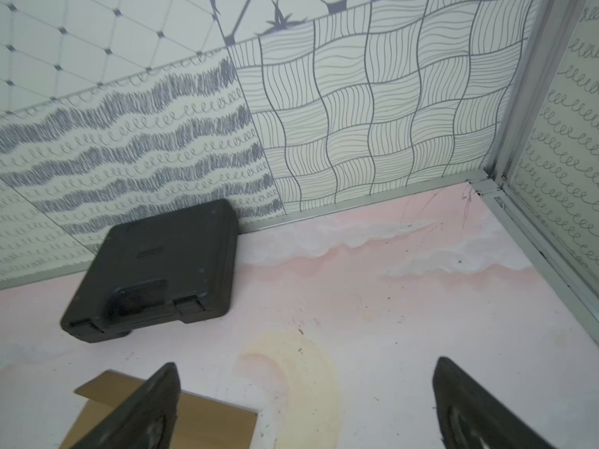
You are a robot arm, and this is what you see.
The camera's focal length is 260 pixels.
<question>how far the black plastic case at (x=161, y=271) from gripper fingers
I need it in meters.</question>
<answer>0.350</answer>
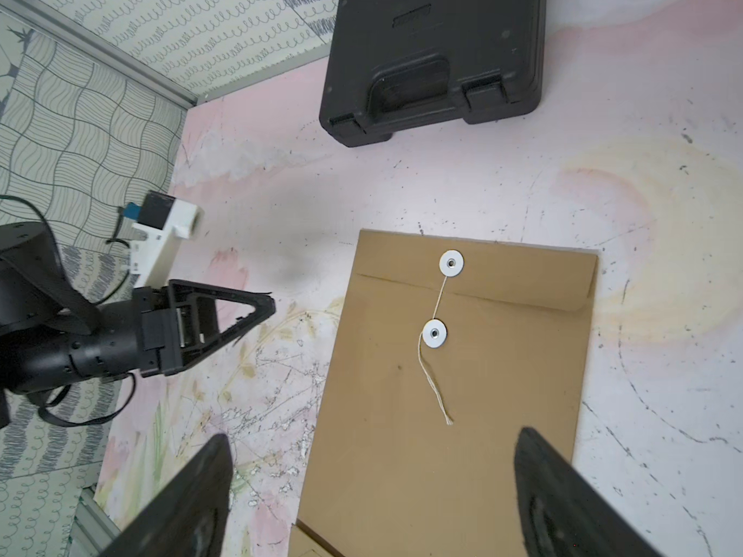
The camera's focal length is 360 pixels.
<question>how far the black plastic case at (x=436, y=49) from gripper fingers
I need it in meters.</question>
<answer>0.341</answer>
